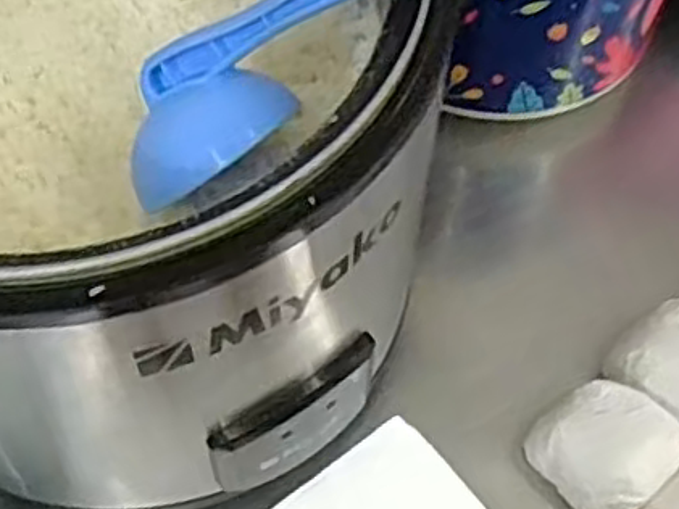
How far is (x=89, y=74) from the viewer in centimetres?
59.1

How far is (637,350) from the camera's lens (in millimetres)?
638

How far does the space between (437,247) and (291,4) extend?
0.472 metres

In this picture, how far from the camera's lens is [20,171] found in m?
0.560

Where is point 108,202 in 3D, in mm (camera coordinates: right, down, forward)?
(-131, -29, 533)

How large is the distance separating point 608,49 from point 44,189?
41.9cm

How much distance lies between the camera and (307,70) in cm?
56.2

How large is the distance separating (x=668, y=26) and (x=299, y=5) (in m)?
0.509

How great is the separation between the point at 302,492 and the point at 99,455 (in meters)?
0.143

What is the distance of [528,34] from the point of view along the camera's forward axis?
0.686 meters

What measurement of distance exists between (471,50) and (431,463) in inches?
11.62

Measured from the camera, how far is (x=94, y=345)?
49.5cm

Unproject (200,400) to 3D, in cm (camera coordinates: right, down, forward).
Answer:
(-8.3, 8.7, 55.3)

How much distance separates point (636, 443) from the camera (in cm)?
59.4

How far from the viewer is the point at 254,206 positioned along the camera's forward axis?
0.369 metres

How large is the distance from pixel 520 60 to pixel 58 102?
32.9cm

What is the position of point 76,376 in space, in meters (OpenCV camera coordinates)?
(-0.144, 0.067, 0.507)

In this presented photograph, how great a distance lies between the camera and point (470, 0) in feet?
2.165
